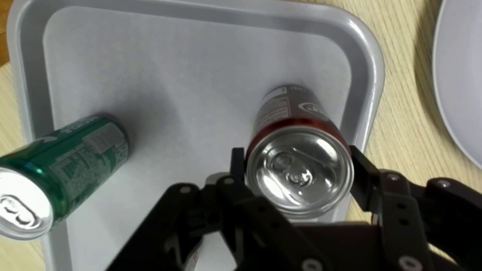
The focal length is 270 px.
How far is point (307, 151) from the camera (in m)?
0.140
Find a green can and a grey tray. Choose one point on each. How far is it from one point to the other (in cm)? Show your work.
Green can: pixel (90, 151), depth ≈ 18.9 cm
Grey tray: pixel (169, 67), depth ≈ 22.7 cm
Gap in the image plane ≈ 7.9 cm
Depth gap = 22.7 - 18.9 = 3.8 cm
Distance = √(gap in the image plane² + depth gap²) = √(7.9² + 3.8²) = 8.8 cm
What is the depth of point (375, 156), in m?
0.235
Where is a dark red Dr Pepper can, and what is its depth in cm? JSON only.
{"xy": [290, 108], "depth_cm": 15.6}
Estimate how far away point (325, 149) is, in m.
0.138
